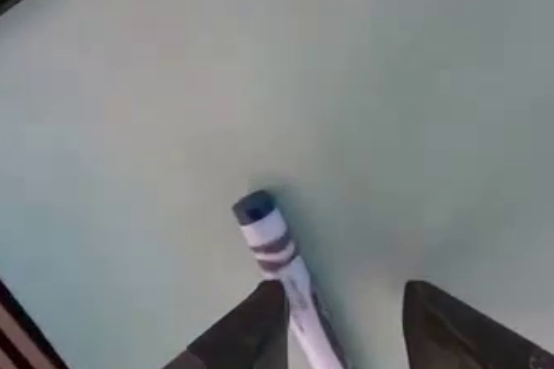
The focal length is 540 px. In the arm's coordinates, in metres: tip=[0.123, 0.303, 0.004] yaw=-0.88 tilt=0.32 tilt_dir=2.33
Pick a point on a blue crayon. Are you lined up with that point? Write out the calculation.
Blue crayon: pixel (313, 346)
Spot straight below the gripper: (348, 304)
Error right in the image ~ -0.006 m
Error up in the image ~ -0.011 m
Image right, in the arm's axes = (cos(yaw), sin(yaw)) = (cos(-0.88), sin(-0.88)) = (0.637, -0.771)
Image up, in the arm's axes = (-sin(yaw), cos(yaw)) = (0.771, 0.637)
Move = error right * image right + error up * image up = -0.006 * (0.637, -0.771) + (-0.011) * (0.771, 0.637) = (-0.012, -0.002) m
Target = tip + move = (0.123, 0.303) + (-0.012, -0.002) = (0.111, 0.301) m
Distance to move = sqrt((-0.012)**2 + (-0.002)**2) = 0.012 m
Lined up (within 0.02 m)? 0.012 < 0.02, so yes
